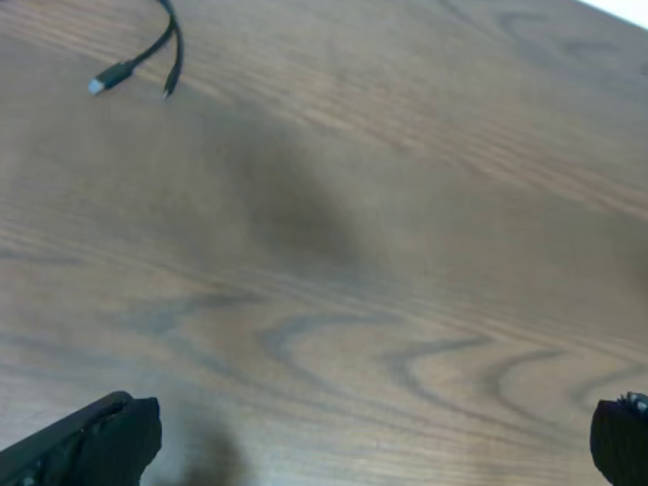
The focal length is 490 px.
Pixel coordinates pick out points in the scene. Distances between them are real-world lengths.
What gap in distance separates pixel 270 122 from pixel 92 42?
6.75 inches

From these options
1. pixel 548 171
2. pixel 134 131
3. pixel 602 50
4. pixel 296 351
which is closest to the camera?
pixel 296 351

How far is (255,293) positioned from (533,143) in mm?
370

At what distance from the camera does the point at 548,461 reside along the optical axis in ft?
1.388

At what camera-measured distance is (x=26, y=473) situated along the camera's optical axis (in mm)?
68

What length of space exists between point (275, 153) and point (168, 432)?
0.255m

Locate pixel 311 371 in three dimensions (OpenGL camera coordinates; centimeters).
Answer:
(-0.9, -10.7, -40.7)

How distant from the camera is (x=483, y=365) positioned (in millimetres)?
442

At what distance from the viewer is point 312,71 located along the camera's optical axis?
51.4 cm

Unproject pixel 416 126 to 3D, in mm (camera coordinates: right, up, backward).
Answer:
(101, 126, -521)

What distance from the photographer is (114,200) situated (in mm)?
421

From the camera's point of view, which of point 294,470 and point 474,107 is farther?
point 474,107

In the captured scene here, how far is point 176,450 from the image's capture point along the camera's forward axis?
0.366 m

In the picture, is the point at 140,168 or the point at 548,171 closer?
the point at 140,168

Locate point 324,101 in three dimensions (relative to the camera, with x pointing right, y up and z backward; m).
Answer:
(0.002, 0.145, -0.505)

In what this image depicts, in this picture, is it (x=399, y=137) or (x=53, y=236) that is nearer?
(x=53, y=236)

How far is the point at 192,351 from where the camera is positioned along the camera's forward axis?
393 millimetres

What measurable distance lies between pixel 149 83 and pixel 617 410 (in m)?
0.473

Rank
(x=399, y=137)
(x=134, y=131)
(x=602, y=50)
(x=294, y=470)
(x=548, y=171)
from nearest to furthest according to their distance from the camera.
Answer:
(x=294, y=470) → (x=134, y=131) → (x=399, y=137) → (x=548, y=171) → (x=602, y=50)

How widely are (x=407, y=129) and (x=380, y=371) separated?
255 mm

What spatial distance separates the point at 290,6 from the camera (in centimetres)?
53.9

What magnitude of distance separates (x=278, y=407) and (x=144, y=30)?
0.370 m

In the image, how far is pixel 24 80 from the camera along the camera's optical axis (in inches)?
17.36
